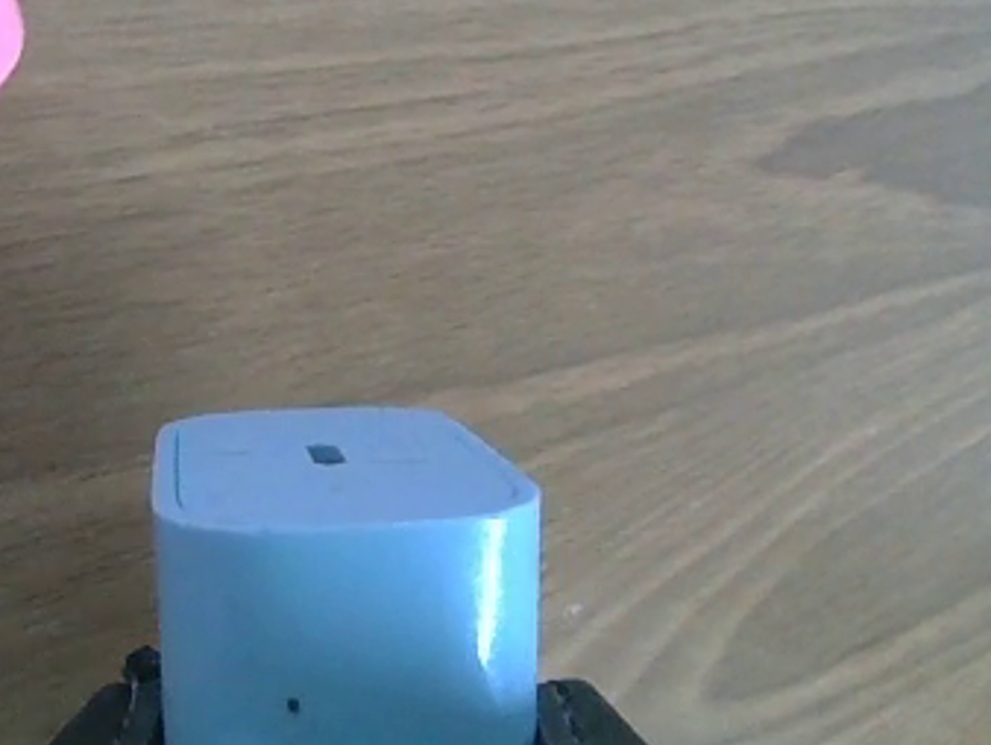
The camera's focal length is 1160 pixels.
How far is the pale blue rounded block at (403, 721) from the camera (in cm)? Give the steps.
Physical size ≈ 2.5 cm
Opposite edges: (165, 721), (535, 721)
Size in pixels = 535 − 165 = 370 px
Depth = focal length × physical size / size in pixels = 1160 × 2.5 / 370 = 7.8 cm
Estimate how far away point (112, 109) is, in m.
0.132
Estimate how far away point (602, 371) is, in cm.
16.7
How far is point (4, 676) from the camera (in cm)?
11.5
